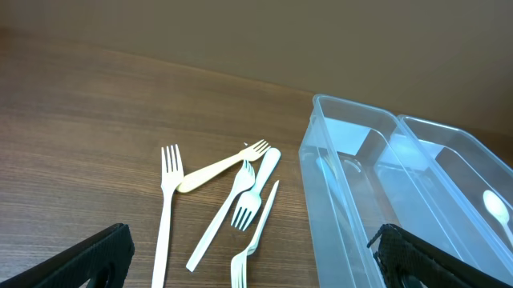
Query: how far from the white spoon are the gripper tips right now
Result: 44.1 cm
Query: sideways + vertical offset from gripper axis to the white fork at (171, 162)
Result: left by 10.4 cm / down by 8.9 cm
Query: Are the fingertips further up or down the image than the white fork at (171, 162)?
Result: down
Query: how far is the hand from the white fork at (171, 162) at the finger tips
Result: 24.9 cm
